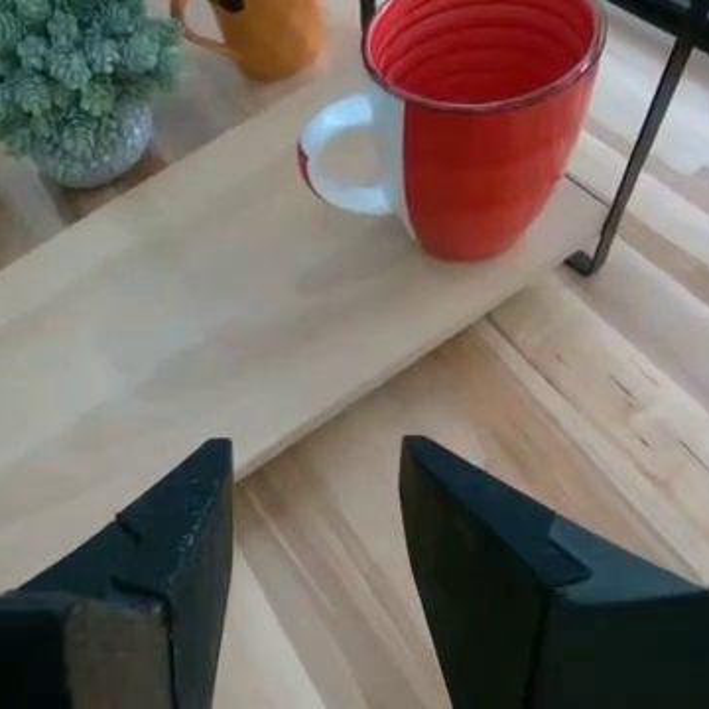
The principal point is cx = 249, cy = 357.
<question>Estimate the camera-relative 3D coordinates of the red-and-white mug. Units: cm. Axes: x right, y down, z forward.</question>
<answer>(9.6, -12.7, 28.0)</answer>
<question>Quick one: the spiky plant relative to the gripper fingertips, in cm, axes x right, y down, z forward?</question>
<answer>(-12.6, -18.8, 25.3)</answer>
